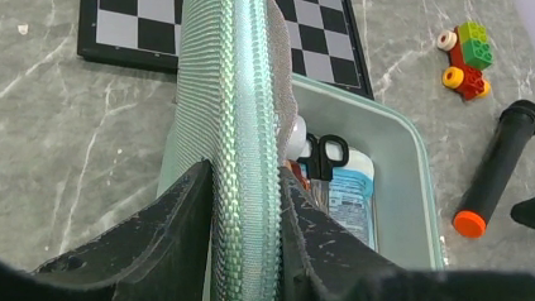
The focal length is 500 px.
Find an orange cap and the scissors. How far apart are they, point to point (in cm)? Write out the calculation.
Orange cap: at (469, 224), depth ~ 53.9 cm
Scissors: at (320, 161), depth ~ 47.4 cm
Gap across the image ~ 18.7 cm
Depth gap = 53.9 - 47.4 = 6.5 cm
Straight-line distance = sqrt(gap across the image**2 + depth gap**2) = sqrt(18.7**2 + 6.5**2) = 19.8 cm
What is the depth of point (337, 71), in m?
0.548
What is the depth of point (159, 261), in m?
0.081
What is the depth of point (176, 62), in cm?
45.4
